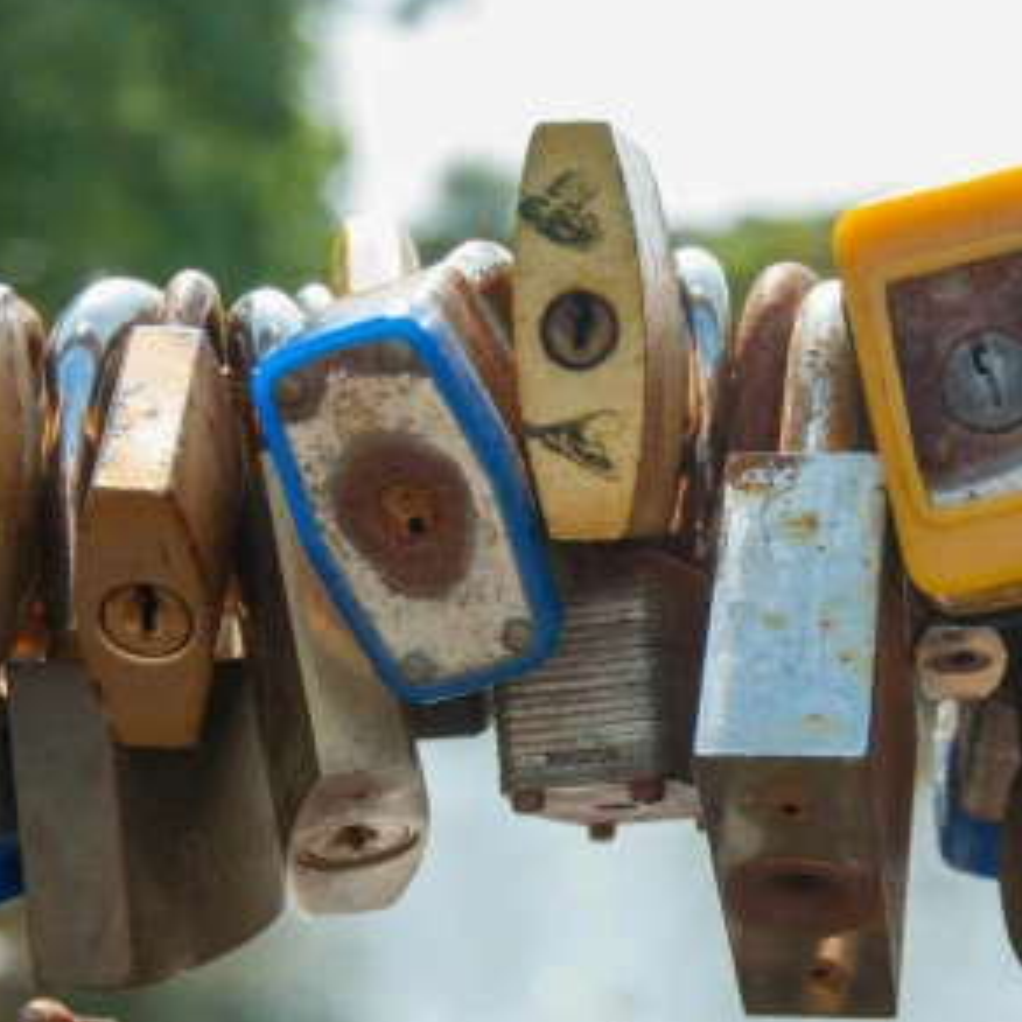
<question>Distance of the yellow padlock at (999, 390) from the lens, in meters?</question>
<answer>0.336</answer>
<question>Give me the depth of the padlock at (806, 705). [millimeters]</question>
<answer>320</answer>
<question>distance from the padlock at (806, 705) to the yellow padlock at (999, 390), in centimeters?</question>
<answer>3.7</answer>
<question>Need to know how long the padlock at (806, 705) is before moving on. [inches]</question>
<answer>2.5</answer>
